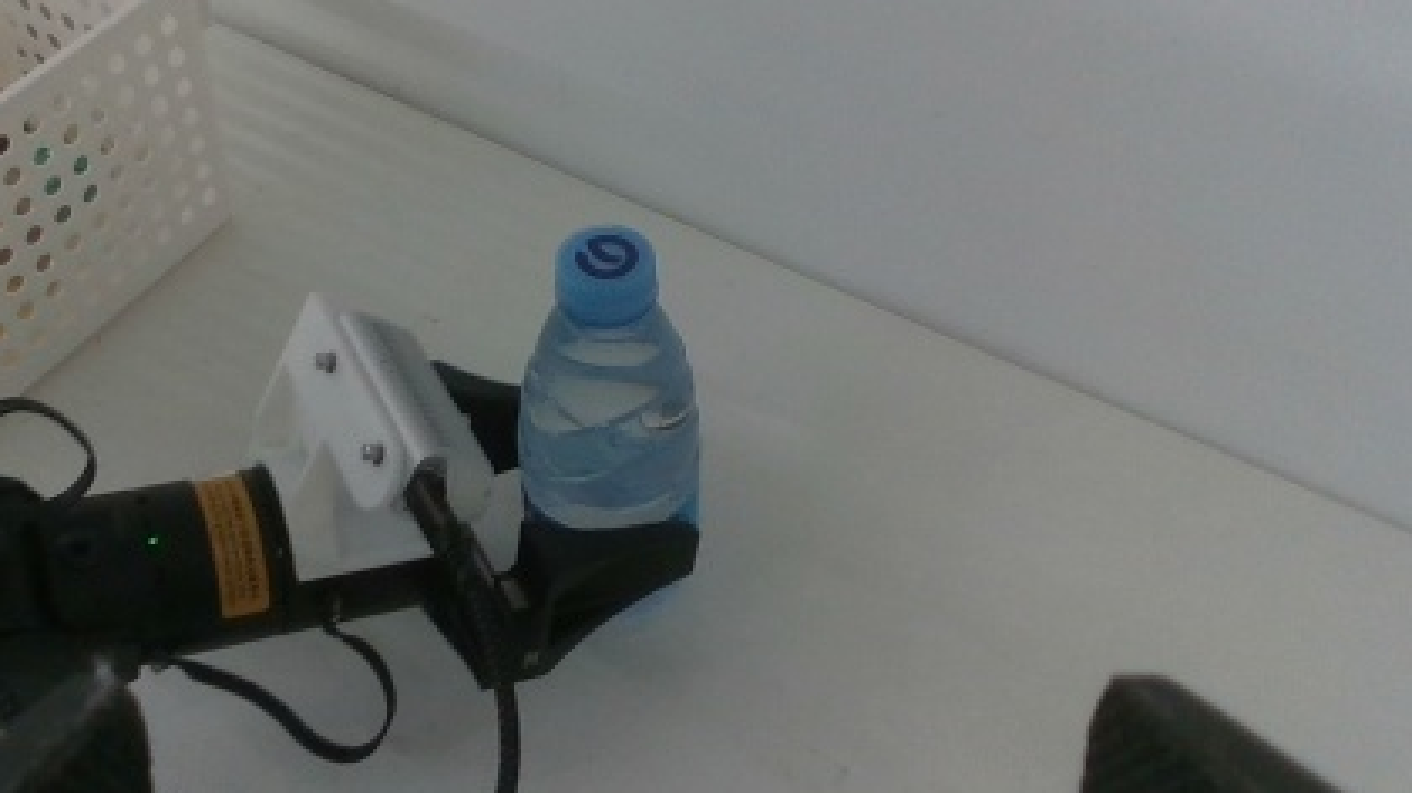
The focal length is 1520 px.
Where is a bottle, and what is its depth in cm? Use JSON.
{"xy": [610, 381], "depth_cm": 48.1}
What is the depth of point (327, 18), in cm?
81.9
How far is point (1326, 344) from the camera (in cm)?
57.5
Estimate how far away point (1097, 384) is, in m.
0.66
